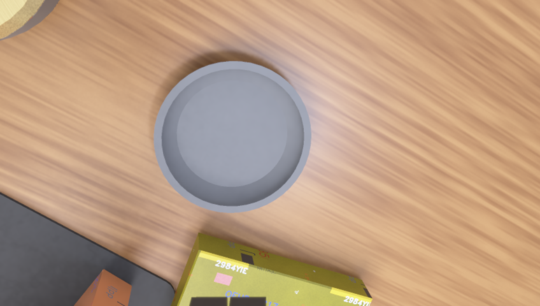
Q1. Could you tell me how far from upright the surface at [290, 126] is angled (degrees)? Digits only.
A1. 54

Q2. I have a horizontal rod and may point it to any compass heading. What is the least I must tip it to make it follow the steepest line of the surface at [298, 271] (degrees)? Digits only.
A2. 90

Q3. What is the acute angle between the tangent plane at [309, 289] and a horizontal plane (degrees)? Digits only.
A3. 0

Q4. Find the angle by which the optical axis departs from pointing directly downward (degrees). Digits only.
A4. 20

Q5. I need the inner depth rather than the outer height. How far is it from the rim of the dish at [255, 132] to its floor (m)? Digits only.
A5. 0.009

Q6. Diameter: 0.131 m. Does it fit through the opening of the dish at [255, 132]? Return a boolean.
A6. false

